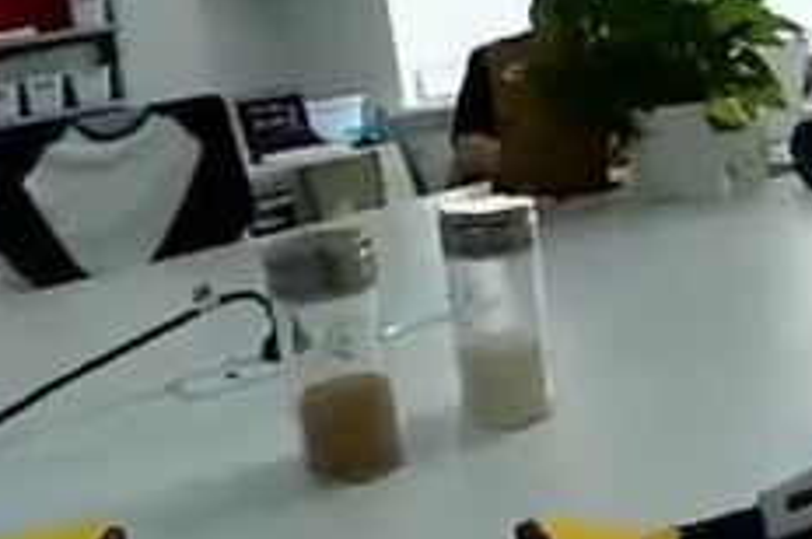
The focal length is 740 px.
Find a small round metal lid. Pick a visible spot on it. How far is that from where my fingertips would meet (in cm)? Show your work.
Where the fingertips would meet: pixel (315, 491), depth: about 12.4 cm
Small round metal lid: pixel (316, 264), depth: about 34.4 cm
Forward = object depth - fingertip depth = 34.4 - 12.4 = 22.0 cm
Right of the fingertips: about -0.4 cm
Down from the fingertips: about -2.4 cm
Distance = sqrt(forward^2 + right^2 + down^2) = sqrt(22.0^2 + (-0.4)^2 + (-2.4)^2) = 22.1 cm
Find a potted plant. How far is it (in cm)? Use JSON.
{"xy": [659, 36], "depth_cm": 88.9}
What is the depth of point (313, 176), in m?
3.707
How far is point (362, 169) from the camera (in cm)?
352.8
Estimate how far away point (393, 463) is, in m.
0.363
